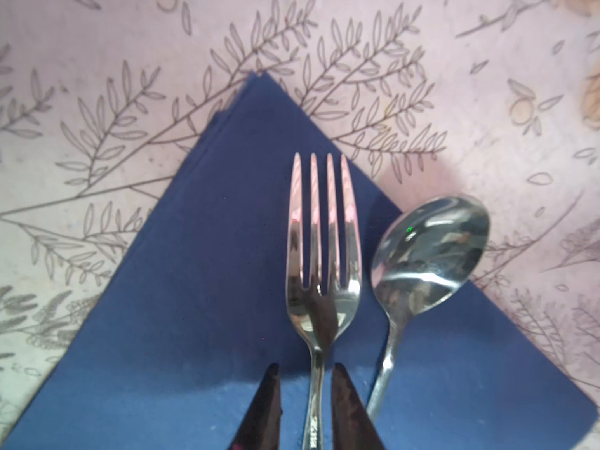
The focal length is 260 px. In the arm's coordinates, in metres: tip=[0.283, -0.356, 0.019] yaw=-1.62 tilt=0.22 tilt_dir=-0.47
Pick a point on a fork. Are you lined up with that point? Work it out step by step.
Fork: pixel (323, 313)
Going straight down, the gripper lands at: (304, 379)
Error right in the image ≈ 0.007 m
Error up in the image ≈ 0.027 m
Image right, in the arm's axes = (cos(yaw), sin(yaw)) = (cos(-1.62), sin(-1.62)) = (-0.049, -0.999)
Image up, in the arm's axes = (-sin(yaw), cos(yaw)) = (0.999, -0.049)
Move = error right · image right + error up · image up = 0.007 · (-0.049, -0.999) + 0.027 · (0.999, -0.049) = (0.027, -0.008) m
Target = tip + move = (0.283, -0.356) + (0.027, -0.008) = (0.310, -0.364) m
Distance to move = √(0.027² + (-0.008)²) = 0.028 m
Lined up (within 0.02 m)? 0.028 ≥ 0.02, so no
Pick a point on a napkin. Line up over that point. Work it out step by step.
Napkin: pixel (195, 286)
Going straight down, the gripper lands at: (304, 379)
Error right in the image ≈ -0.037 m
Error up in the image ≈ 0.033 m
Image right, in the arm's axes = (cos(yaw), sin(yaw)) = (cos(-1.62), sin(-1.62)) = (-0.049, -0.999)
Image up, in the arm's axes = (-sin(yaw), cos(yaw)) = (0.999, -0.049)
Move = error right · image right + error up · image up = -0.037 · (-0.049, -0.999) + 0.033 · (0.999, -0.049) = (0.035, 0.035) m
Target = tip + move = (0.283, -0.356) + (0.035, 0.035) = (0.318, -0.321) m
Distance to move = √(0.035² + 0.035²) = 0.049 m
Lined up before moving (within 0.02 m)? 0.049 ≥ 0.02, so no
